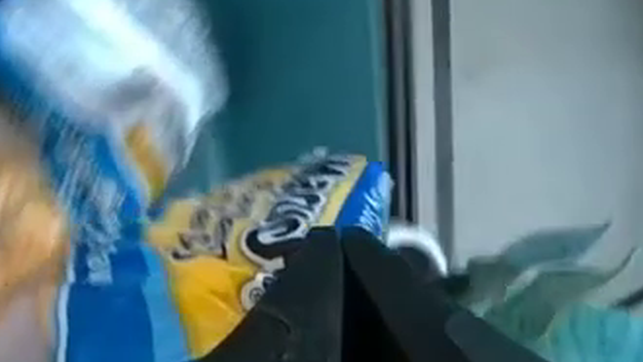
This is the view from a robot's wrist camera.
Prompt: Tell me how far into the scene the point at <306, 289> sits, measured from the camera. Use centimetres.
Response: Approx. 8.1 cm.

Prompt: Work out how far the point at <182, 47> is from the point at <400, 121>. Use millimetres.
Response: Approx. 208 mm.

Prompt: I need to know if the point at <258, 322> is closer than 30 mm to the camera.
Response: Nope.

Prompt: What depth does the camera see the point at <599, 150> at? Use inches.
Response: Approx. 87.5 in.

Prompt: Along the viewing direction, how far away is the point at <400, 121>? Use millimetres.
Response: Approx. 422 mm.

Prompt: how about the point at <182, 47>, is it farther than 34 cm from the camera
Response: Nope.

